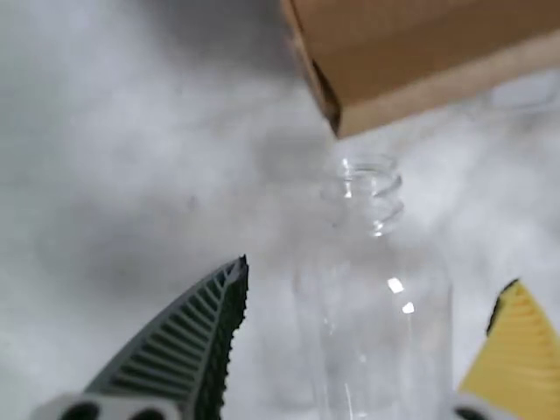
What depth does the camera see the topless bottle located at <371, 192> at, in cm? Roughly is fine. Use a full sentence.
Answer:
The topless bottle located at <371, 192> has a depth from the camera of 12 cm.
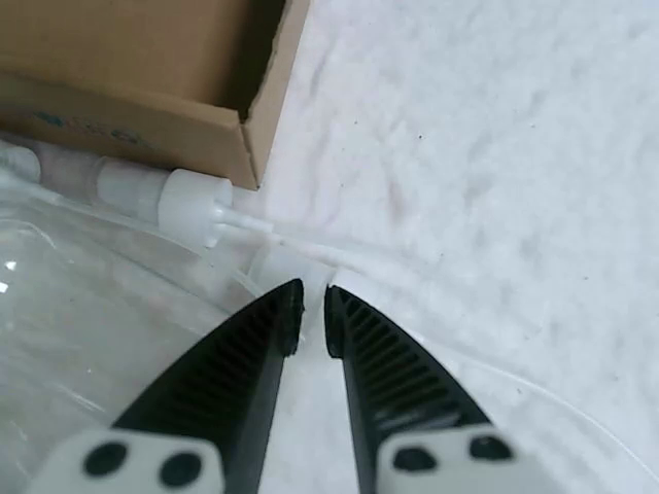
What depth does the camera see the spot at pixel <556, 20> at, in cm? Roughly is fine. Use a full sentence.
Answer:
The spot at pixel <556, 20> has a depth from the camera of 20 cm.
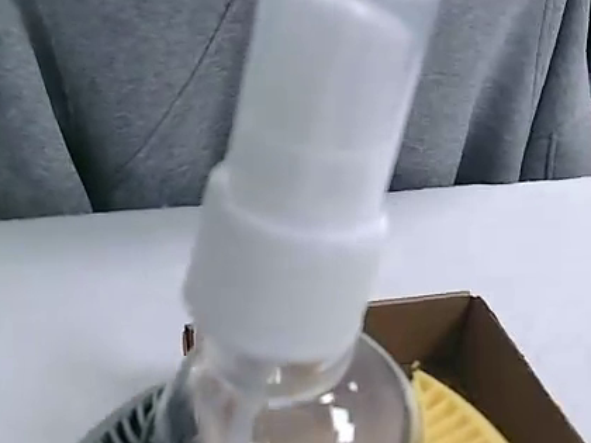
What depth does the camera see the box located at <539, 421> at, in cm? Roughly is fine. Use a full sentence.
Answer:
The box located at <539, 421> has a depth from the camera of 28 cm.
